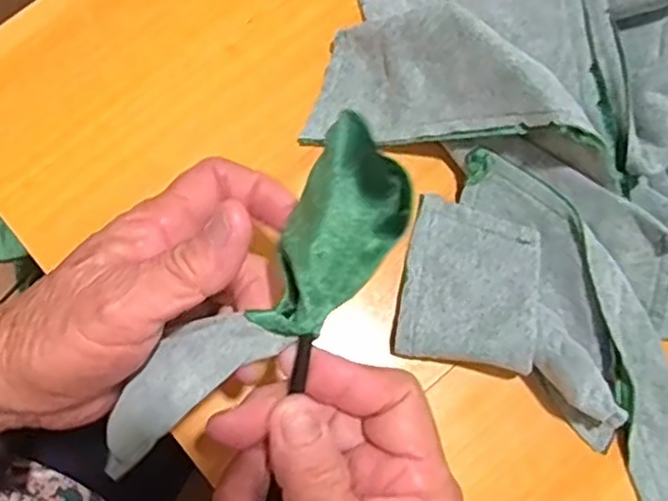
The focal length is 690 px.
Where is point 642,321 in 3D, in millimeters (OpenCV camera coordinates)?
(147, 35, 345)

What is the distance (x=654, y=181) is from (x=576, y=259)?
5.6 cm

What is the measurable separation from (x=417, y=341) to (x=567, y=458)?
97 millimetres

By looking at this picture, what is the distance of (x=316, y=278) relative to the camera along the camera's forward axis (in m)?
0.240

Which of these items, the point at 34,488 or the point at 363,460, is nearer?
the point at 363,460

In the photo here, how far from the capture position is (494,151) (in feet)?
1.151

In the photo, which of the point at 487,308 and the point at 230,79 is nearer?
the point at 487,308

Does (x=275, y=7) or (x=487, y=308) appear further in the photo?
(x=275, y=7)

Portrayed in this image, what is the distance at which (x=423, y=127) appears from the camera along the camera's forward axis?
1.172 feet

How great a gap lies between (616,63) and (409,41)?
0.094 m

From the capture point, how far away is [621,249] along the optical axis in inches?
13.34

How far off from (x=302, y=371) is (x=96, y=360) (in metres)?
0.074

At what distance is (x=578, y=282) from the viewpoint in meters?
0.348

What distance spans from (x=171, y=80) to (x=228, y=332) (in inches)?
6.84

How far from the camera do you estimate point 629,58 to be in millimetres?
342

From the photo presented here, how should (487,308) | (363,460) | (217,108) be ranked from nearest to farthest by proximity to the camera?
(363,460) → (487,308) → (217,108)

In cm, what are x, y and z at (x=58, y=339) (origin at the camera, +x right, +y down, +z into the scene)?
(-9.6, 3.1, 22.9)

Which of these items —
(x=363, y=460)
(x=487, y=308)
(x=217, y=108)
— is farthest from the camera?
(x=217, y=108)

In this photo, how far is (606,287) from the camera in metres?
0.336

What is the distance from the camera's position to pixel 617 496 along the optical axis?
34.4 centimetres

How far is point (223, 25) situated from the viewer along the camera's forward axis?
0.380 m

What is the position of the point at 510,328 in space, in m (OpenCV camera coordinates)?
(0.081, 0.037, 0.327)

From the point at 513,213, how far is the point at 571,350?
75 mm
